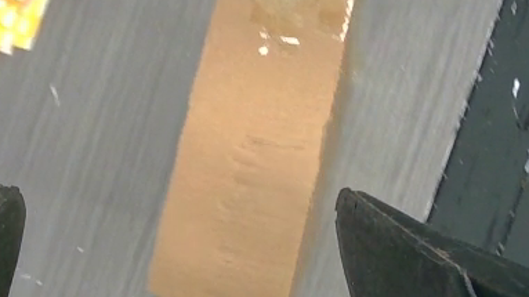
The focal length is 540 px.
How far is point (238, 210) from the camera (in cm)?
23.6
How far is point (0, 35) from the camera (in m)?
0.580
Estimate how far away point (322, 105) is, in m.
0.233
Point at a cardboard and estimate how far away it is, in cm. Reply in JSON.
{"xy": [242, 212], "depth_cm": 23.5}
